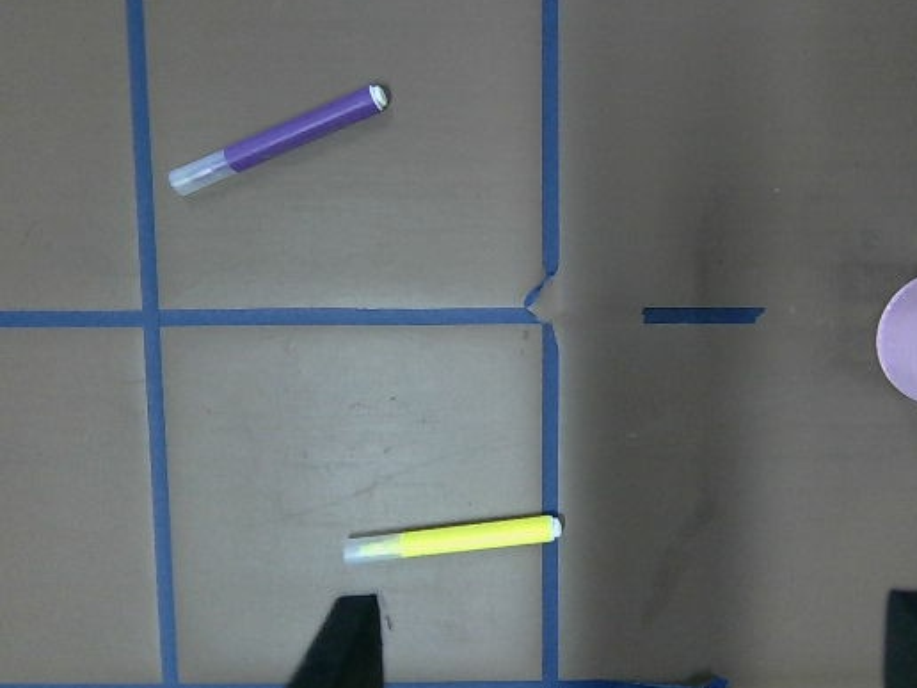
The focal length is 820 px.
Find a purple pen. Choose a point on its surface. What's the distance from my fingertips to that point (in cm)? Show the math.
Where the fingertips would meet: at (636, 601), depth ≈ 16.0 cm
Purple pen: at (278, 143), depth ≈ 47.5 cm
Ahead = object depth − fingertip depth = 47.5 − 16.0 = 31.5 cm
Right of the fingertips ≈ -18.4 cm
Down from the fingertips ≈ -15.0 cm
Total distance = √(ahead² + right² + down²) = √(31.5² + (-18.4)² + (-15.0)²) = 39.4 cm
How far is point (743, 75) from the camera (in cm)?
48.5
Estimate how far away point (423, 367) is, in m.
0.50
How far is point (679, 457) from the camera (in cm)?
50.8
